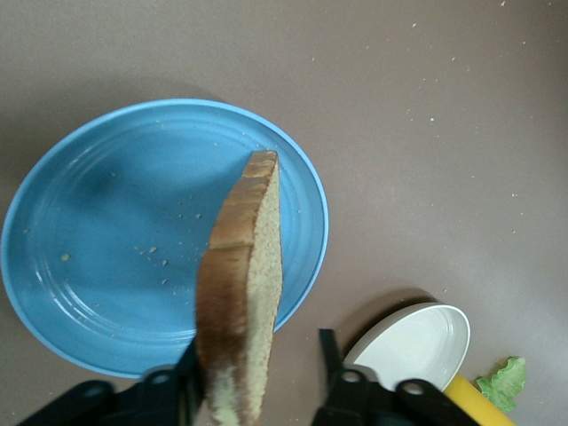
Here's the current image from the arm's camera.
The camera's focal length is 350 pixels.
On the wrist cam picture, the blue plate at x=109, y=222 is away from where the fingers aim, vertically, by 5.4 cm up.
Seen from the gripper's frame, the fingertips reach the bread slice by moving 0.3 cm to the left, 5.0 cm up and 5.8 cm back.
The arm's lateral step to align the jaws with the blue plate is 10.1 cm to the left.
The approach-axis offset between the TCP and the blue plate is 5.5 cm.
